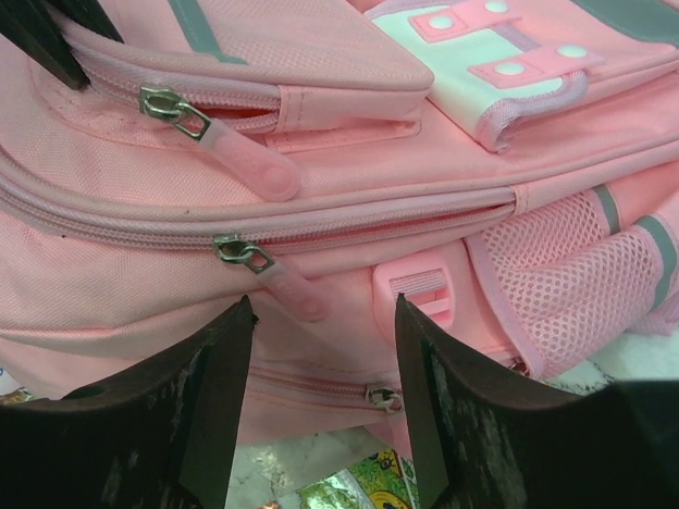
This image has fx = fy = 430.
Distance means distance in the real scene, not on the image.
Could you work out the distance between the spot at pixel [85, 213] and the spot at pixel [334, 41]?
11.1 centimetres.
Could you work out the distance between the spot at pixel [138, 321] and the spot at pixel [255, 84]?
8.3 centimetres.
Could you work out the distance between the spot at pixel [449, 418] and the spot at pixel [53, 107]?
14.1 centimetres.
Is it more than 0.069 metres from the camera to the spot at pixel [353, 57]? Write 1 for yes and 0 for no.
1
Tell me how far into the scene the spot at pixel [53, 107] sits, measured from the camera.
13.0 centimetres.
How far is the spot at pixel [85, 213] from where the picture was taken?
12.1 centimetres.
